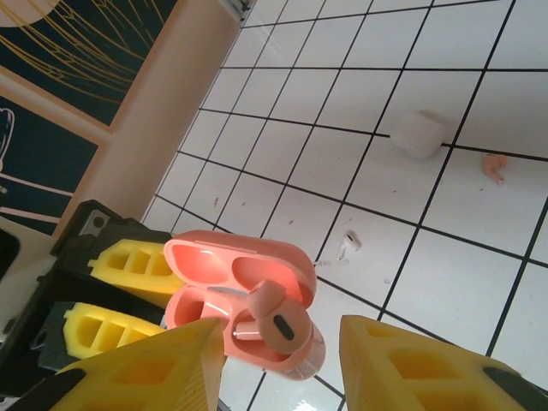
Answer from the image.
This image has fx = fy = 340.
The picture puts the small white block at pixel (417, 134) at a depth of 39.3 cm.
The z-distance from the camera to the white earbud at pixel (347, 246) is 41.1 cm.
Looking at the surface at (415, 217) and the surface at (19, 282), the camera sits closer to the surface at (19, 282).
